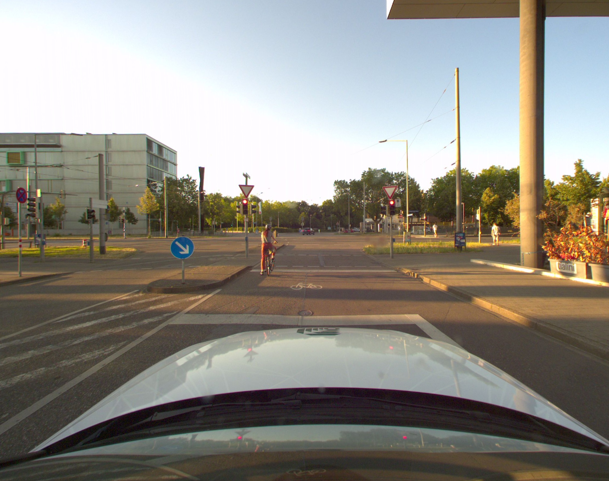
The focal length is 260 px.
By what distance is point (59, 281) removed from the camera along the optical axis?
939 centimetres

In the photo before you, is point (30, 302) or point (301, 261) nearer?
point (30, 302)

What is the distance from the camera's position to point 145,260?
1535 centimetres

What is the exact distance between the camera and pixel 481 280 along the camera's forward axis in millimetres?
7002

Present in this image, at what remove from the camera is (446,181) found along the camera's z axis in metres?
66.3

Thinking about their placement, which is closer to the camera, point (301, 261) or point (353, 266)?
point (353, 266)

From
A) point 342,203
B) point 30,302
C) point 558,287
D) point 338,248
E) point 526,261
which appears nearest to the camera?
point 558,287

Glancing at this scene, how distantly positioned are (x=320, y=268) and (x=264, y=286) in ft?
11.8

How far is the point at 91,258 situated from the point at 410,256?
62.6 feet

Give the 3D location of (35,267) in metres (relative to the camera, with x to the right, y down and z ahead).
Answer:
(-12.69, 1.25, 12.99)

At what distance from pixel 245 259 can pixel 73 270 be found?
24.6 feet

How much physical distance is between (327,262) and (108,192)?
79018 millimetres

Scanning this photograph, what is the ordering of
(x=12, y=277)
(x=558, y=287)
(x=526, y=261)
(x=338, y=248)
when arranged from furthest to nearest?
1. (x=338, y=248)
2. (x=12, y=277)
3. (x=526, y=261)
4. (x=558, y=287)

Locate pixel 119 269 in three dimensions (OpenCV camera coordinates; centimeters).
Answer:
(-820, 124, 1207)

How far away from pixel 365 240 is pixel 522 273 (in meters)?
21.6

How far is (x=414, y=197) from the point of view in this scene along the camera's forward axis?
184 feet

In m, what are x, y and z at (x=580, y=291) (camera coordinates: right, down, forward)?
(6.07, 1.10, 5.54)

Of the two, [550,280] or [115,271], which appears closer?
[550,280]

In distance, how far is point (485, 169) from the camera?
63.1 metres

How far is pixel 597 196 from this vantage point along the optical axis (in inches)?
844

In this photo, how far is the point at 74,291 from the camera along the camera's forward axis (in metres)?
7.53

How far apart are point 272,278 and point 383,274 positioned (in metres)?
3.88

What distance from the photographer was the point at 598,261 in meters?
6.25
